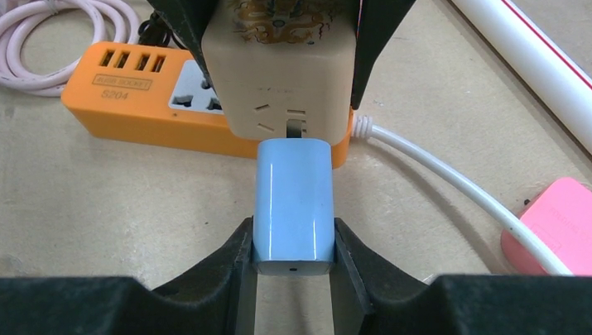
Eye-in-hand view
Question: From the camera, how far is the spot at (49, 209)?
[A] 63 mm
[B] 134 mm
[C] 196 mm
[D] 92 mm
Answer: [C] 196 mm

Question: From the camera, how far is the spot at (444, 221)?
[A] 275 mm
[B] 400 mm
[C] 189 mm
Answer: [C] 189 mm

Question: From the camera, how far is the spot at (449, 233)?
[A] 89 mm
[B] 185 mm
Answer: [B] 185 mm

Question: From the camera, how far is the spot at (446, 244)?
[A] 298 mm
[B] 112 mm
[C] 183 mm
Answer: [C] 183 mm

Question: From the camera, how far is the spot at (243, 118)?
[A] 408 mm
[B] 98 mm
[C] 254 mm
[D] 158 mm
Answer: [D] 158 mm

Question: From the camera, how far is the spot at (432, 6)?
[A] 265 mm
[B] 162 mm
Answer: [A] 265 mm

